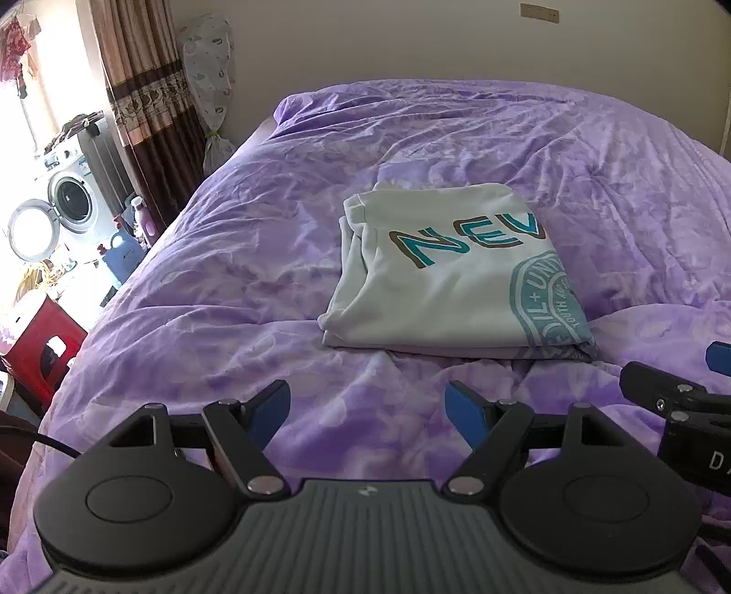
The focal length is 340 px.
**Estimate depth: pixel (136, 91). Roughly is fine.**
roughly 102 centimeters

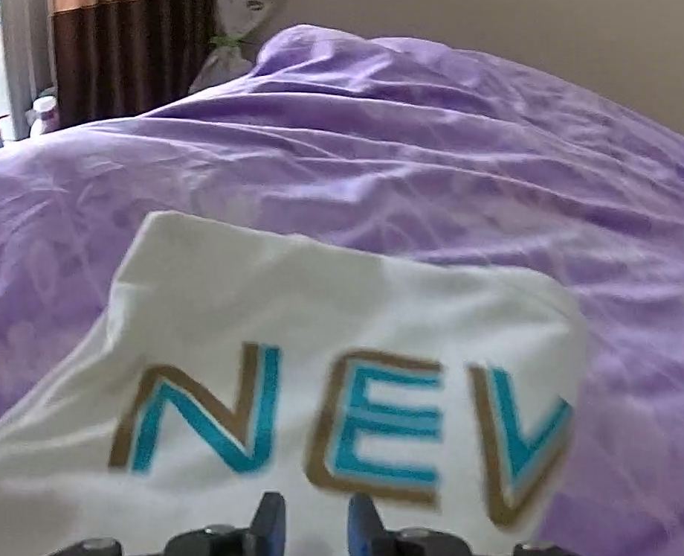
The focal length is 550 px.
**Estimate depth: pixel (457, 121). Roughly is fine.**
roughly 55 centimeters

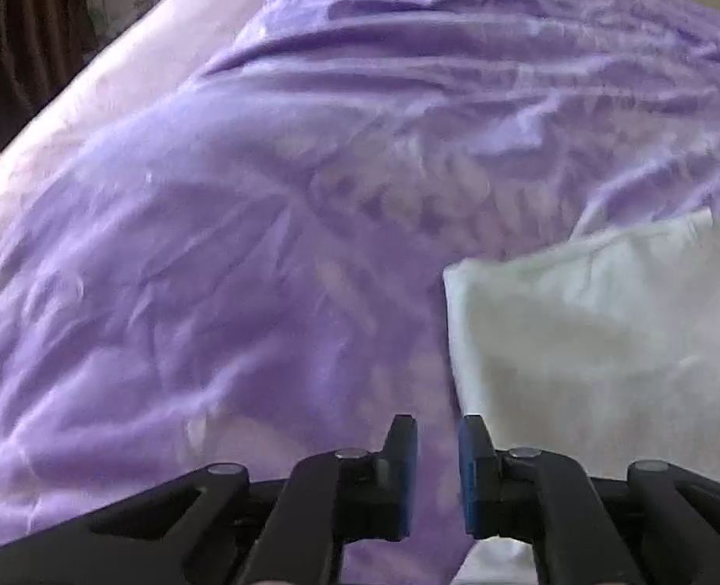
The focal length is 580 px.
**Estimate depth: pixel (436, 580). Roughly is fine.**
roughly 23 centimeters

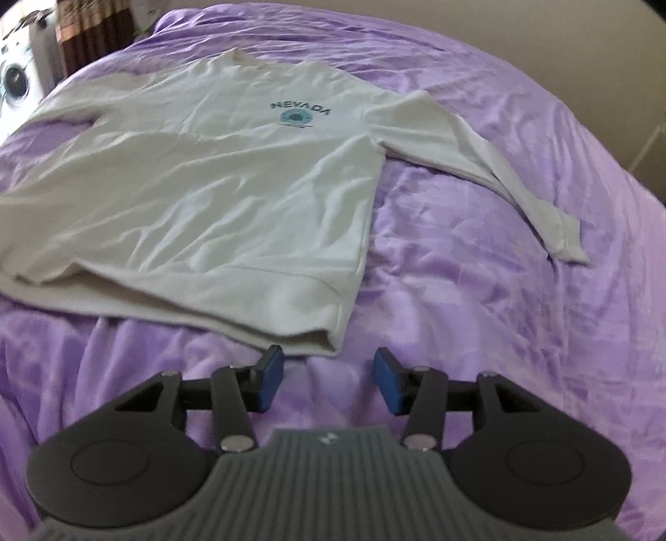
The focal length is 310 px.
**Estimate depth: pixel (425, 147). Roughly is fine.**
roughly 42 centimeters

